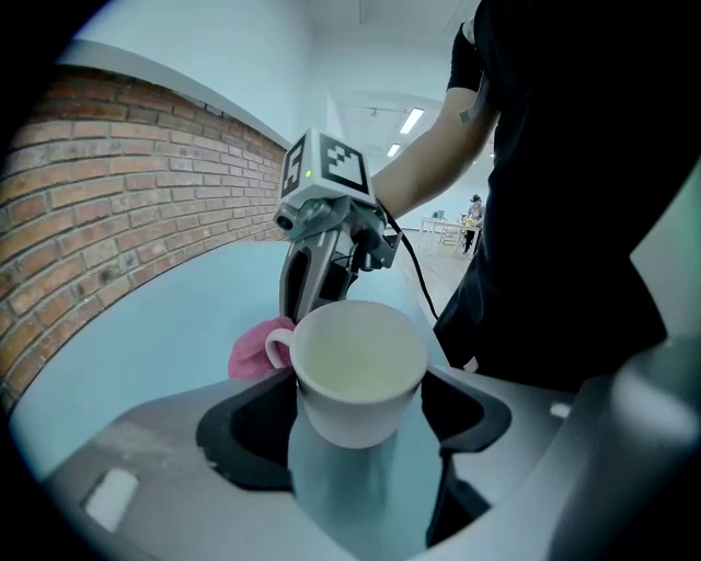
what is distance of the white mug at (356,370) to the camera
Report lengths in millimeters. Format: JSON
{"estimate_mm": 93}
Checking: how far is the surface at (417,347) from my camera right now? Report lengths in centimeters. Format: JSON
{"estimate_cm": 10.1}
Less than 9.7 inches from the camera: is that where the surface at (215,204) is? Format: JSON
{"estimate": false}
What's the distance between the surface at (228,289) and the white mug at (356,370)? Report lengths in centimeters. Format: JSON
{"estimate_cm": 36.5}
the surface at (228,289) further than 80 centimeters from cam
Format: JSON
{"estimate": false}
